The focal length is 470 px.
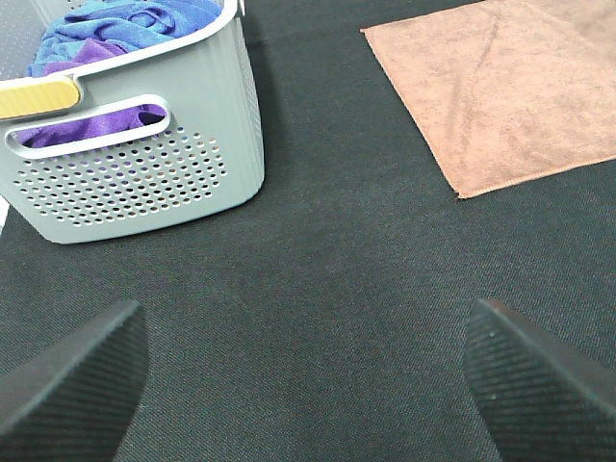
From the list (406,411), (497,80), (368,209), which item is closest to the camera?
(406,411)

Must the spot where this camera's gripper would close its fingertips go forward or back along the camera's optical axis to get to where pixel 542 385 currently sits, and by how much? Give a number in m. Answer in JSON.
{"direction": "back", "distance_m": 0.033}

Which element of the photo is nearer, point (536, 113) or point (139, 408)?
point (139, 408)

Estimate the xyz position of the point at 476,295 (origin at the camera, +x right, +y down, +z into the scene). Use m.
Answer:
(0.140, 0.071, 0.392)

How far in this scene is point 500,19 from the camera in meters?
0.636

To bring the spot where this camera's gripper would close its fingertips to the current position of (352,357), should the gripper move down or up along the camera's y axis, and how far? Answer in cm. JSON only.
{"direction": "down", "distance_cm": 8.3}

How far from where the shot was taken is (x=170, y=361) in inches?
15.23

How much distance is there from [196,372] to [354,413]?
5.00 inches

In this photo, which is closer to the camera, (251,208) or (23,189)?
(23,189)

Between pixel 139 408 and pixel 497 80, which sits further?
pixel 497 80

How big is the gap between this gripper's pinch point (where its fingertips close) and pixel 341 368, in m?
0.264

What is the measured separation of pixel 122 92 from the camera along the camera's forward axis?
34.3cm

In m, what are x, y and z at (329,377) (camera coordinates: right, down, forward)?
(0.018, 0.128, 0.364)

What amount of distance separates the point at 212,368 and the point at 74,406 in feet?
1.012

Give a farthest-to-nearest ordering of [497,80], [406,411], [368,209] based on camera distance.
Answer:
[497,80] → [368,209] → [406,411]

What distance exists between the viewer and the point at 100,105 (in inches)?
13.57

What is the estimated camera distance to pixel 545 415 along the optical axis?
3.43 inches

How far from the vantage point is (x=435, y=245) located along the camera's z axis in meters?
0.427

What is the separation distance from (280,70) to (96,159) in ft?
1.005

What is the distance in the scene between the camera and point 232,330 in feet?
1.303

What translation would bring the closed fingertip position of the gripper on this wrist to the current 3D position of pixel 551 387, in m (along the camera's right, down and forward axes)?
(0.044, 0.000, -0.036)

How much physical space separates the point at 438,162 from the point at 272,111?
8.15 inches

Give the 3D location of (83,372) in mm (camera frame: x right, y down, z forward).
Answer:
(-41, 30, 89)

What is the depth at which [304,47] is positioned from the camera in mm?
649

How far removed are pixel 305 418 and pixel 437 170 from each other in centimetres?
26.9

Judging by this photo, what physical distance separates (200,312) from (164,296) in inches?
1.57

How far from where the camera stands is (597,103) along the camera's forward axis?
516 millimetres
